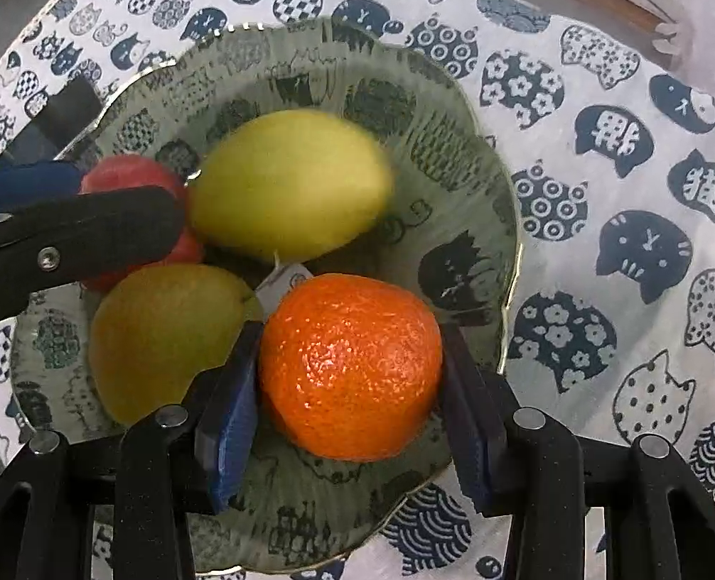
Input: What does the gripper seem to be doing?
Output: Picking up or placing a fruit
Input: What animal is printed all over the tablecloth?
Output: Cats
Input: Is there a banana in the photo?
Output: No, there isn't one
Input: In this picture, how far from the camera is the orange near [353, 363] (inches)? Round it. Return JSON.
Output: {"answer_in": 4}
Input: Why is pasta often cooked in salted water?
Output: To season the pasta
